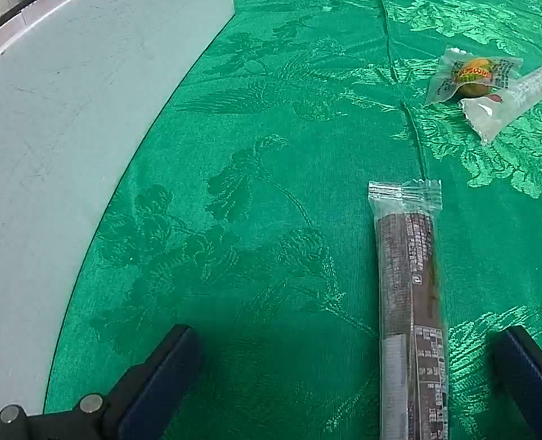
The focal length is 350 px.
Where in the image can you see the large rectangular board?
[33, 136]

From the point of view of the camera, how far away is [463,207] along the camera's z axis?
5.28 inches

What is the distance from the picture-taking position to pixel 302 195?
0.153 metres

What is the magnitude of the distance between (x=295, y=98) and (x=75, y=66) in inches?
5.09

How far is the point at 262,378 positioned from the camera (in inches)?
4.26

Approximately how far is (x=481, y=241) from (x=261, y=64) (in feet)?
0.643

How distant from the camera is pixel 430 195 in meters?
0.139

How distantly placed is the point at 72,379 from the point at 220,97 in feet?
0.600

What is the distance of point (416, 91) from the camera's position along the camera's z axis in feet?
0.630

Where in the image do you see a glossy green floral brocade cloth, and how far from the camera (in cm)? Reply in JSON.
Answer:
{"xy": [286, 114], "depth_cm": 19.3}

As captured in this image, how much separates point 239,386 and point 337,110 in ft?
0.496

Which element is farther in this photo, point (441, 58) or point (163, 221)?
point (441, 58)

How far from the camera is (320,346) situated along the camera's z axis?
11.1 cm

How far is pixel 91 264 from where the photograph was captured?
0.152 metres

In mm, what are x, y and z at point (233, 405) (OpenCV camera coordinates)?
(-15, 61, 104)

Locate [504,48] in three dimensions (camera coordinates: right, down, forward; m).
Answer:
(0.196, -0.157, 0.226)

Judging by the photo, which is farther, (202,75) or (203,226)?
(202,75)

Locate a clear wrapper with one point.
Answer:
[412,327]

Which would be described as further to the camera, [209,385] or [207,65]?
[207,65]

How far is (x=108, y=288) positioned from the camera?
0.142 meters
